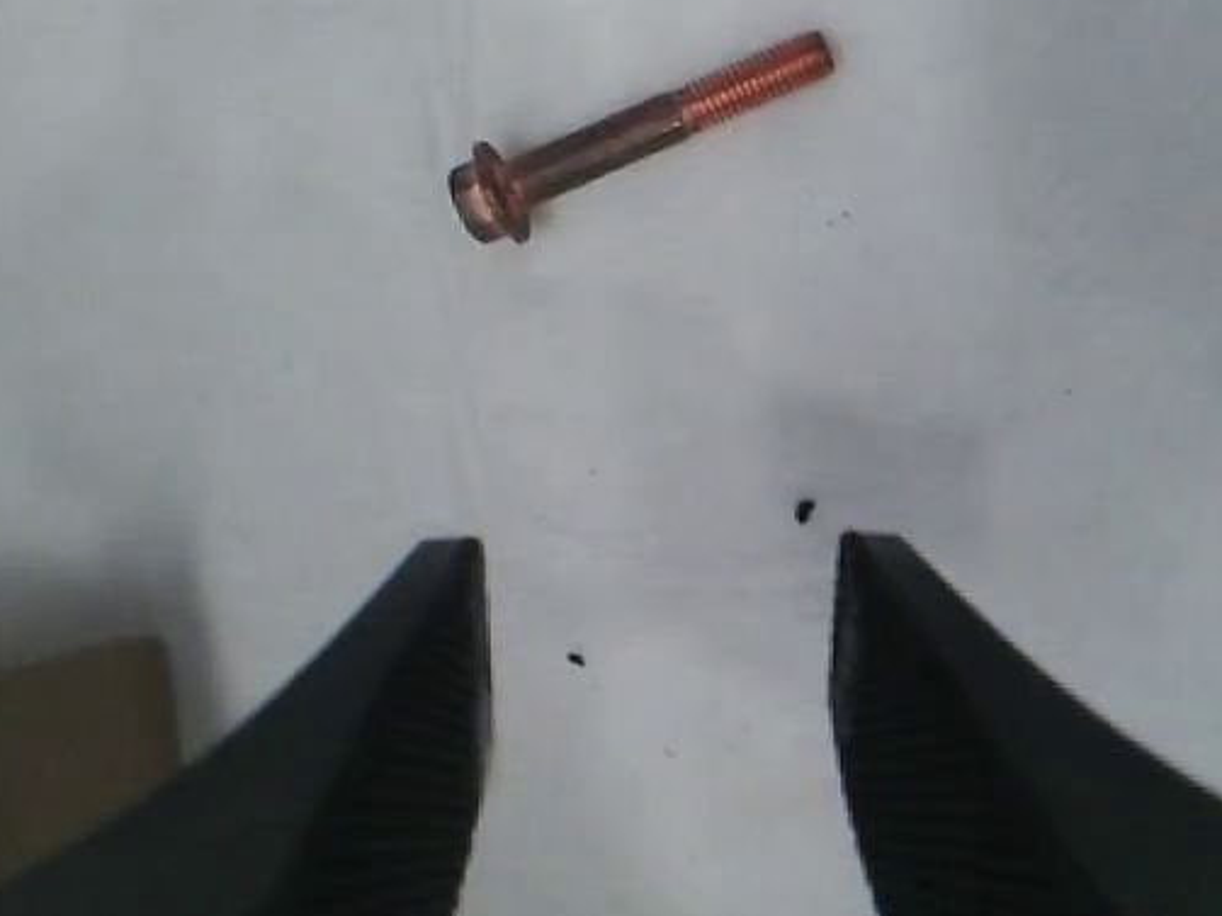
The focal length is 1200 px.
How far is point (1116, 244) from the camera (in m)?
0.219
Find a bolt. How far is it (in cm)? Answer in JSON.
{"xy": [640, 137], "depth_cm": 23.4}
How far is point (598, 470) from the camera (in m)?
0.235
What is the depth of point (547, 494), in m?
0.237
